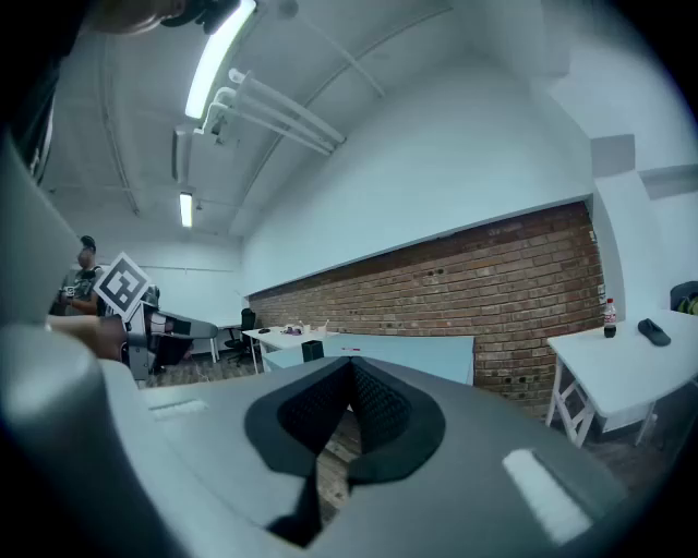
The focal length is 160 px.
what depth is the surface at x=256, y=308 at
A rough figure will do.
133 inches
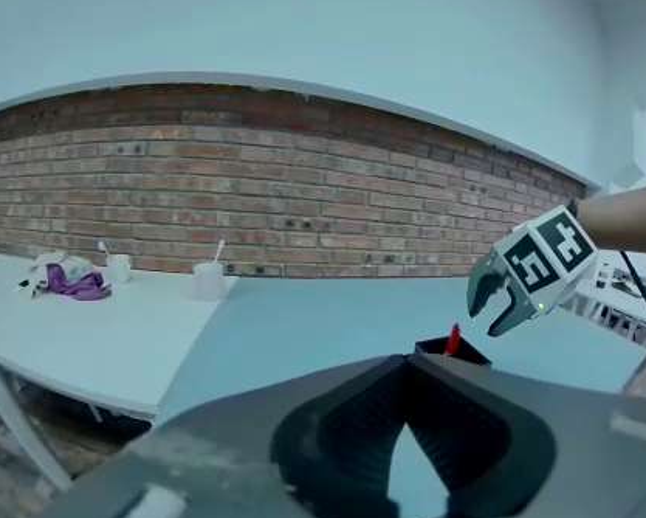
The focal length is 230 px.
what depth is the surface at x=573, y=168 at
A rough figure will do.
29 inches
